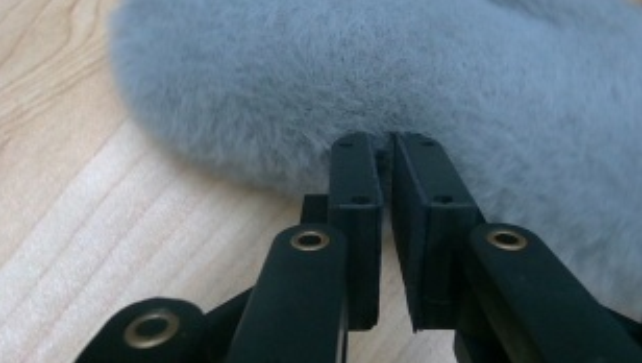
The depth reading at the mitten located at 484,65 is 13 centimeters.
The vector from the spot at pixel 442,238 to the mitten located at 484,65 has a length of 7 centimeters.
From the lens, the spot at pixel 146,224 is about 13 centimeters away.
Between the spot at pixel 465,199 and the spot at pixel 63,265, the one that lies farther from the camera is the spot at pixel 63,265.
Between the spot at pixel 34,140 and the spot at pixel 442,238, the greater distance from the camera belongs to the spot at pixel 34,140.
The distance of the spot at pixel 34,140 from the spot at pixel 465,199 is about 12 centimeters.
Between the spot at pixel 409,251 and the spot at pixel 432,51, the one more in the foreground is the spot at pixel 409,251.
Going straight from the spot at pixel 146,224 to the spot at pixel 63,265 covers 2 centimeters.
